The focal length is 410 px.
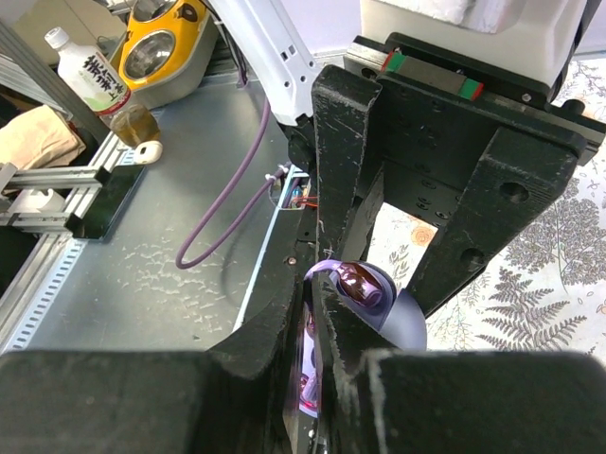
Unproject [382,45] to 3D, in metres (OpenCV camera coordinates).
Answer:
(0.026, -0.060, 0.135)

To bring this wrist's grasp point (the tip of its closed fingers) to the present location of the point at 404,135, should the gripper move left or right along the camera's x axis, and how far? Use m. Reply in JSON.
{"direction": "right", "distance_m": 0.034}

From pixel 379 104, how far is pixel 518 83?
0.042 meters

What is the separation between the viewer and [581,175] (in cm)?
46.1

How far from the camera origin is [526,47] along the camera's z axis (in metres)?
0.109

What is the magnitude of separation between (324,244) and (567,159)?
9.2cm

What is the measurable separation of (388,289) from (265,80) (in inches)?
13.30

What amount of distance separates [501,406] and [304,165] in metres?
0.469

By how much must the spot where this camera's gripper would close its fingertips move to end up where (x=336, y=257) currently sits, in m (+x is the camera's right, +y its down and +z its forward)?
(0.012, -0.007, 0.021)

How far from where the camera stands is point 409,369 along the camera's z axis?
3.5cm

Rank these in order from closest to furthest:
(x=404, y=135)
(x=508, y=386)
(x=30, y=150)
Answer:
(x=508, y=386) < (x=404, y=135) < (x=30, y=150)

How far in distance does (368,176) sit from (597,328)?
0.348 m

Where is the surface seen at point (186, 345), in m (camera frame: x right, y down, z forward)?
(-0.146, 0.149, 0.512)

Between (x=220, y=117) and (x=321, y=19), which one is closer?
(x=321, y=19)

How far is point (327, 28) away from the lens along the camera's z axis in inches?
28.75

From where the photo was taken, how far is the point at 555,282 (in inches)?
16.10

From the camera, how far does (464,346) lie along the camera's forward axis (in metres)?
0.403

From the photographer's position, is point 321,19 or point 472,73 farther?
point 321,19

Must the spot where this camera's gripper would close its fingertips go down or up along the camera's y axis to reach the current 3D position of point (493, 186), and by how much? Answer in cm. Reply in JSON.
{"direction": "up", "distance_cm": 3.2}

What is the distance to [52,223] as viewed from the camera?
2.375 feet

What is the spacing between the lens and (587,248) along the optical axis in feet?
1.364

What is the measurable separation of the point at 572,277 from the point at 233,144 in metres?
0.529

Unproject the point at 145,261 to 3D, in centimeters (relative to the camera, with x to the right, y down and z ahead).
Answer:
(-23.7, 5.2, 61.9)

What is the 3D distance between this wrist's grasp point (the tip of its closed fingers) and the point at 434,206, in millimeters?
70

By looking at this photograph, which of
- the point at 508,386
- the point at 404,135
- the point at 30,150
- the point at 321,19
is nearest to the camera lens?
the point at 508,386

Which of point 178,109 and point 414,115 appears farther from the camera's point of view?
point 178,109

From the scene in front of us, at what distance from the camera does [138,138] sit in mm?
759
